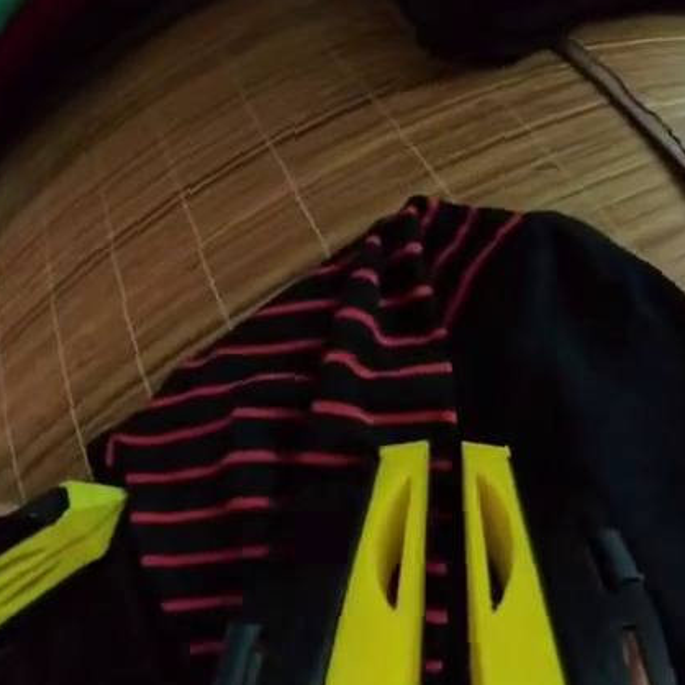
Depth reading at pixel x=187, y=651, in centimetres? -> 14cm
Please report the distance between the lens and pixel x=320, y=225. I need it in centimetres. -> 20cm
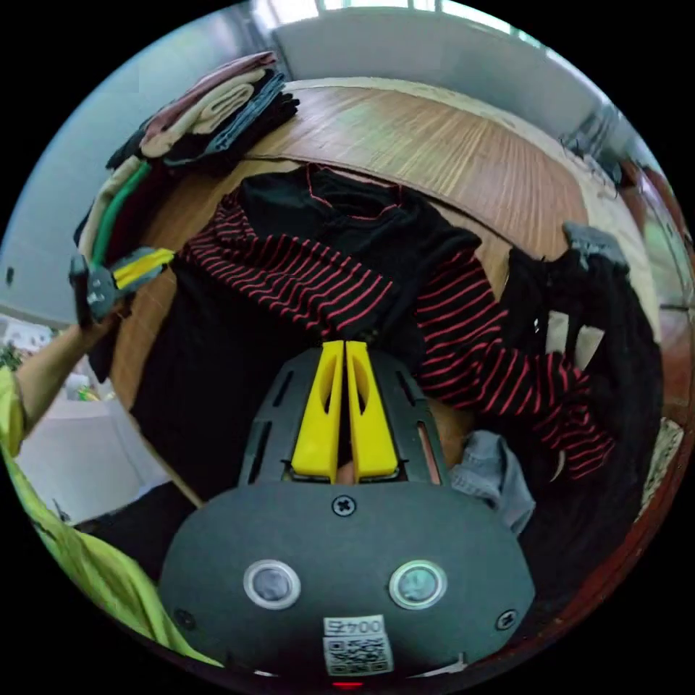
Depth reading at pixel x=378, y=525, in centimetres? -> 4cm
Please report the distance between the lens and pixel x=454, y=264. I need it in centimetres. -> 20cm
